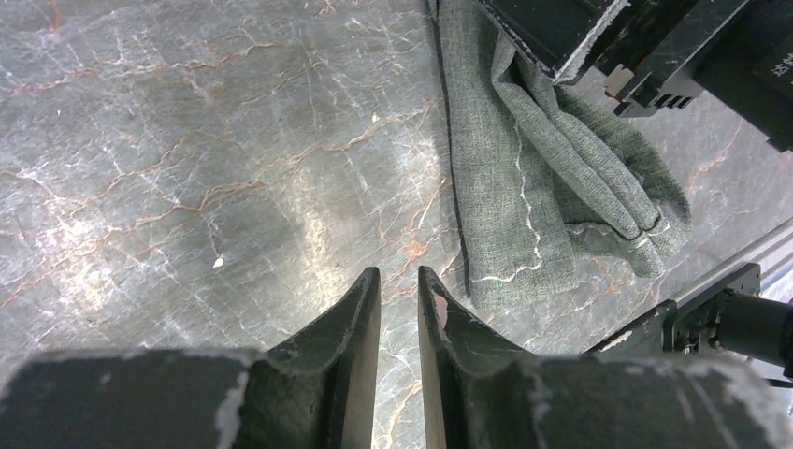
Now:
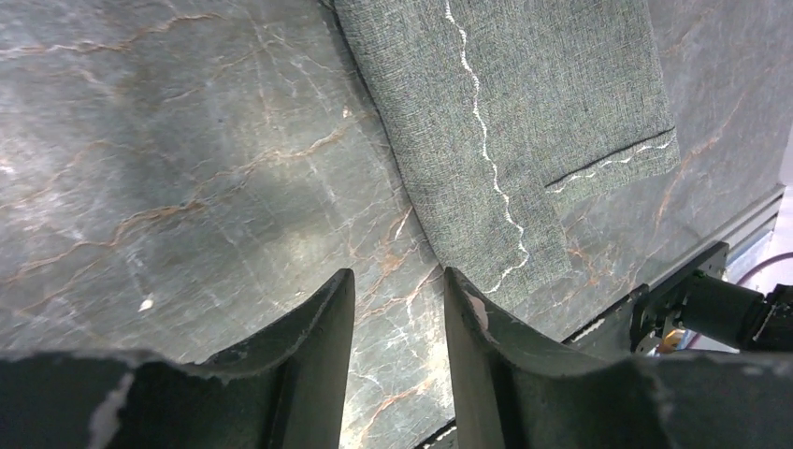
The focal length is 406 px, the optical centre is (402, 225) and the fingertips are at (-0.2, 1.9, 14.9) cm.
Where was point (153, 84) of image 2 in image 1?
[235, 91]
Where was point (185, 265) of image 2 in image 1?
[249, 232]
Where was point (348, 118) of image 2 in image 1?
[376, 122]
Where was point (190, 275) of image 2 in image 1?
[252, 241]
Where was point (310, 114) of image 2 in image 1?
[347, 118]
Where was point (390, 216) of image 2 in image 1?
[413, 206]
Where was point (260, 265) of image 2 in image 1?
[306, 238]
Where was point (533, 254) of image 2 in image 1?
[546, 263]
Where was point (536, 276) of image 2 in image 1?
[546, 283]
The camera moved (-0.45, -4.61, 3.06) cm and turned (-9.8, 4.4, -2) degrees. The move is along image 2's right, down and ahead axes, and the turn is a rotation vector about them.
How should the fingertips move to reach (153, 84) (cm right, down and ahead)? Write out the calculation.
Match in image 1: (235, 91)
Lens distortion: small
Corrected for the turn = (235, 91) rotated by (9.8, -4.4, 2) degrees = (189, -6)
Disparity in y = -6 − 84 = -90 px
Pixels from centre = -6 − 225 = -231 px
Depth = (focal length × move down − pixels from centre × move ahead) ÷ disparity = (406 × (-4.61) − (-231) × 3.06) ÷ (-90) = (-1871.66 − (-706.86)) ÷ (-90) = -1164.8 ÷ (-90) = 12.9 cm
Right of the camera = (x − centre x) × depth ÷ focal length = (153 − 402) × 12.9 ÷ 406 = -7.9 cm
Down from the camera = (y − centre y) × depth ÷ focal length = (84 − 225) × 12.9 ÷ 406 = -4.5 cm
From the fingertips = (right, down, depth) − fingertips = (-7.9, -4.5, 12.9) − (-0.2, 1.9, 14.9) = (-7.7, -6.4, -2.0) cm
Between the fingers? no
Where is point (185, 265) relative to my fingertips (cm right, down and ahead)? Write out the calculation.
Match in image 1: (249, 232)
Lens distortion: small
Corrected for the turn = (249, 232) rotated by (9.8, -4.4, 2) degrees = (211, 155)
Disparity in y = 155 − 265 = -110 px
Pixels from centre = 155 − 225 = -70 px
Depth = (focal length × move down − pixels from centre × move ahead) ÷ disparity = (406 × (-4.61) − (-70) × 3.06) ÷ (-110) = (-1871.66 − (-214.2)) ÷ (-110) = -1657.46 ÷ (-110) = 15.1 cm
Right of the camera = (x − centre x) × depth ÷ focal length = (185 − 402) × 15.1 ÷ 406 = -8.1 cm
Down from the camera = (y − centre y) × depth ÷ focal length = (265 − 225) × 15.1 ÷ 406 = 1.5 cm
From the fingertips = (right, down, depth) − fingertips = (-8.1, 1.5, 15.1) − (-0.2, 1.9, 14.9) = (-7.9, -0.4, 0.2) cm
Between the fingers? no
